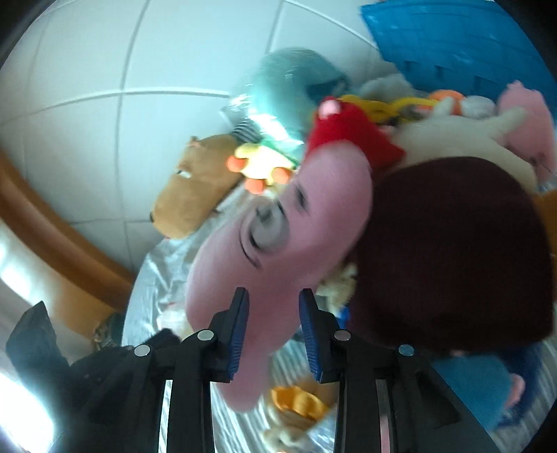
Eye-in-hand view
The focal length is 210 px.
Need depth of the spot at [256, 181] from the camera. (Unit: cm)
45.8 cm
